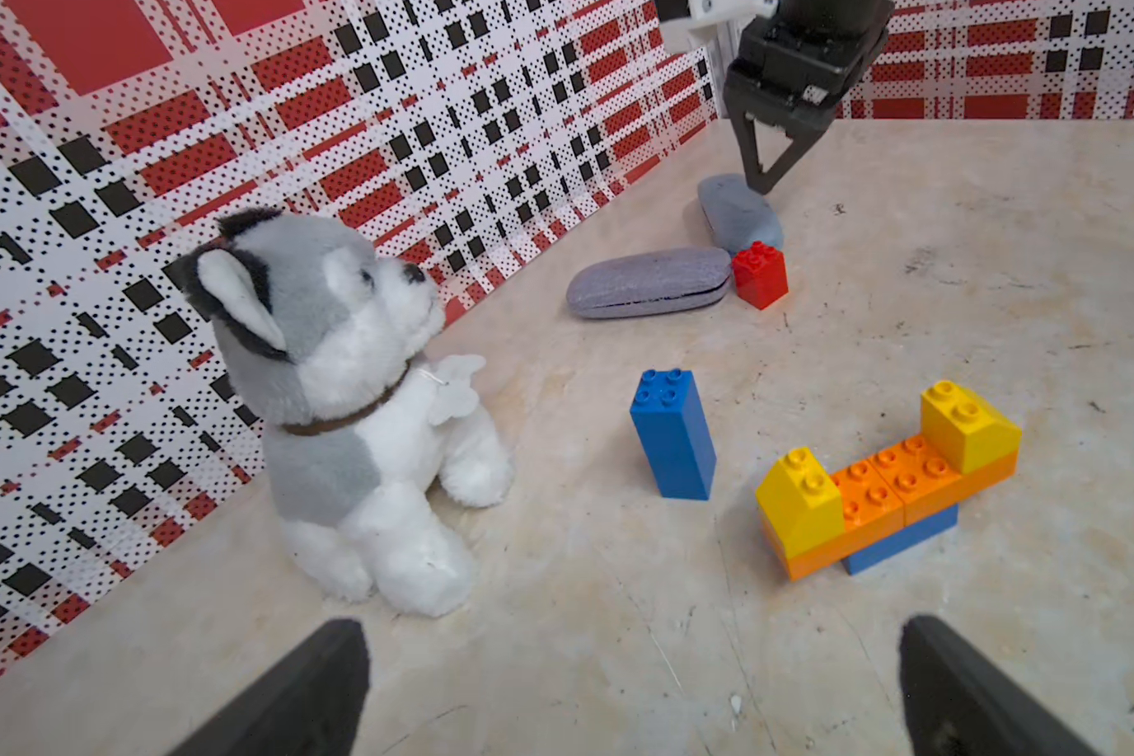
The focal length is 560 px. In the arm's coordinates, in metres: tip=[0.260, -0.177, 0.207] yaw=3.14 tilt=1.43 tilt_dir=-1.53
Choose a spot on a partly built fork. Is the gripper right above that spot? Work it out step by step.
Partly built fork: at (888, 486)
Going straight down, the gripper lands: below the picture
Gap right in the picture: about 0.092 m
Gap up in the picture: about 0.137 m
Picture right, in the arm's axes = (cos(yaw), sin(yaw)) = (cos(3.14), sin(3.14)) = (-1.000, 0.002)
Picture up, in the arm's axes = (-sin(yaw), cos(yaw)) = (-0.002, -1.000)
Move = gap right * picture right + gap up * picture up = 0.092 * (-1.000, 0.002) + 0.137 * (-0.002, -1.000) = (-0.092, -0.137) m
Goal = tip + move = (0.260, -0.177) + (-0.092, -0.137) = (0.168, -0.314) m
Length of the move = sqrt((-0.092)^2 + (-0.137)^2) = 0.165 m
Lined up (within 0.02 m)? 0.165 >= 0.02, so no
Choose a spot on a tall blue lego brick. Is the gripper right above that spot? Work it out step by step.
Tall blue lego brick: at (673, 434)
Going straight down, the gripper lands: below the picture
Gap right in the picture: about -0.011 m
Gap up in the picture: about 0.182 m
Picture right, in the arm's axes = (cos(yaw), sin(yaw)) = (cos(3.14), sin(3.14)) = (-1.000, 0.002)
Picture up, in the arm's axes = (-sin(yaw), cos(yaw)) = (-0.002, -1.000)
Move = gap right * picture right + gap up * picture up = -0.011 * (-1.000, 0.002) + 0.182 * (-0.002, -1.000) = (0.011, -0.182) m
Goal = tip + move = (0.260, -0.177) + (0.011, -0.182) = (0.271, -0.359) m
Length of the move = sqrt(0.011^2 + (-0.182)^2) = 0.182 m
Lined up (within 0.02 m)? 0.182 >= 0.02, so no
